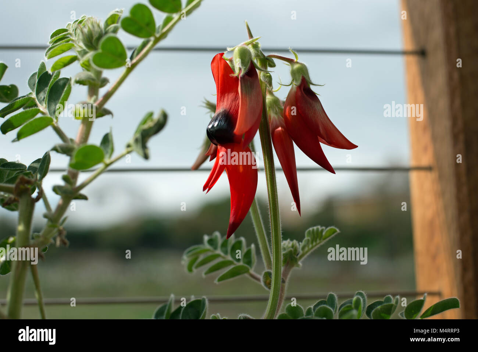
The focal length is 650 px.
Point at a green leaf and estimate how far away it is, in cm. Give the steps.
Location: (147, 132)
Edge pixels: (135, 151), (161, 110)
Size in pixels = √((161 - 135)² + (151 - 110)²) = 49 px
Actual size ≈ 2.1 cm
Distance = focal length × actual size / size in pixels = 650 × 2.1 / 49 = 27.9 cm
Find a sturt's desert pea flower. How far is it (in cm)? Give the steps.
Location: (234, 130)
Edge pixels: (229, 237), (236, 47)
Size in pixels = √((236 - 229)² + (237 - 47)²) = 190 px
Actual size ≈ 9.1 cm
Distance = focal length × actual size / size in pixels = 650 × 9.1 / 190 = 31.1 cm
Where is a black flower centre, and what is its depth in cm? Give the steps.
Location: (221, 128)
Edge pixels: (219, 144), (223, 109)
Size in pixels = √((223 - 219)² + (144 - 109)²) = 35 px
Actual size ≈ 1.7 cm
Distance = focal length × actual size / size in pixels = 650 × 1.7 / 35 = 31.6 cm
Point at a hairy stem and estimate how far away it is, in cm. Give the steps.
Location: (272, 205)
Edge pixels: (263, 59), (274, 315)
Size in pixels = √((274 - 263)² + (315 - 59)²) = 256 px
Actual size ≈ 12.1 cm
Distance = focal length × actual size / size in pixels = 650 × 12.1 / 256 = 30.7 cm
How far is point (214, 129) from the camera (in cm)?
30.4
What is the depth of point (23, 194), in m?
0.281
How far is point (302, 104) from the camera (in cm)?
32.2
